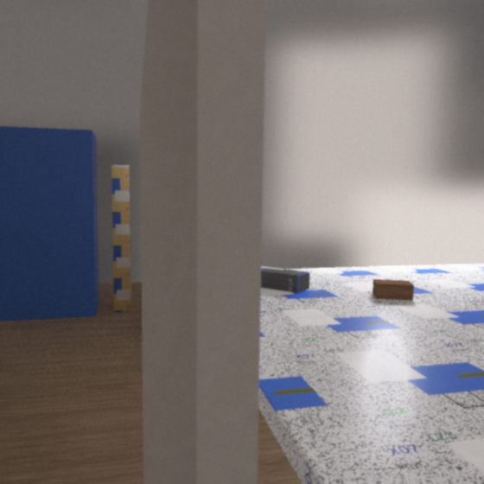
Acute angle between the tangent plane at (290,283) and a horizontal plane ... 90 degrees
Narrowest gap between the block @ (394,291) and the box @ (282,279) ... 5.6in
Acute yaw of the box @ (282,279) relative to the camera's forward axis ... 57 degrees
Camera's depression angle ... 6 degrees
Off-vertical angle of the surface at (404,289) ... 1 degree
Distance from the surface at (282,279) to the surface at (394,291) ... 9.6in
